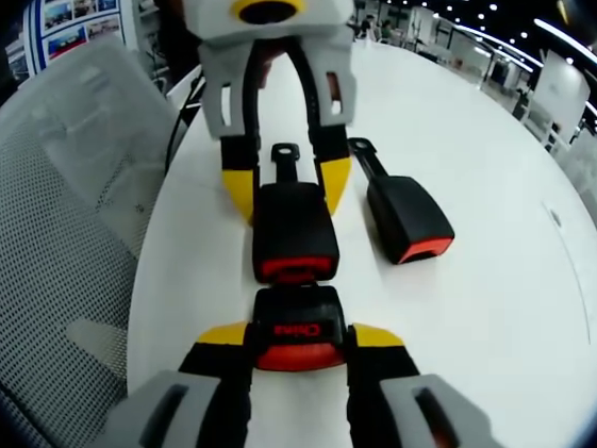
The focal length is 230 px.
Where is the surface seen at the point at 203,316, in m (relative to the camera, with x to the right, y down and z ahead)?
(-0.060, 0.059, 0.127)

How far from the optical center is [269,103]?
303 mm

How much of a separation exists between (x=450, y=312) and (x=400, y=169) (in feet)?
0.501

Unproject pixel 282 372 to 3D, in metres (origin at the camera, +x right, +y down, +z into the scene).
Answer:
(-0.009, 0.086, 0.110)

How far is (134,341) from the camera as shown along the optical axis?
109 mm

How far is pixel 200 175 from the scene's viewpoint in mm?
204

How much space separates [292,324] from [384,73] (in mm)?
634

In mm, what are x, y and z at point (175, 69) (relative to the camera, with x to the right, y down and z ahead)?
(-627, -800, 827)

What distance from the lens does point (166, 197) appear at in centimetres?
18.6

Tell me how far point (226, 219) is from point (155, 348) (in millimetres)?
112

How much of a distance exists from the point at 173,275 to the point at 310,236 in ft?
0.333

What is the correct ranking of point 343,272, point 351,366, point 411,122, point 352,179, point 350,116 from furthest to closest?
point 411,122 > point 352,179 > point 343,272 > point 350,116 > point 351,366

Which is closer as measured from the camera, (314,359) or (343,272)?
(314,359)

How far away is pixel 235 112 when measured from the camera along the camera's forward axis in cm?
12.2

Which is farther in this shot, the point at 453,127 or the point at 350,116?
the point at 453,127

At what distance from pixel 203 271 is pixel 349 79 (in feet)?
0.525

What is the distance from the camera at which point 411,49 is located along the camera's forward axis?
3.392m

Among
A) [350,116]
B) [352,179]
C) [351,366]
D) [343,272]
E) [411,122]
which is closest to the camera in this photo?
[351,366]

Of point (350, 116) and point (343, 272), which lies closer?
point (350, 116)

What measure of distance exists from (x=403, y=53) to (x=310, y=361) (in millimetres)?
1444

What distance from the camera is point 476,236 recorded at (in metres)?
0.172

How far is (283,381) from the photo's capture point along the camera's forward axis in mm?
107

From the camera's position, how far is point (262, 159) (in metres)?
0.220
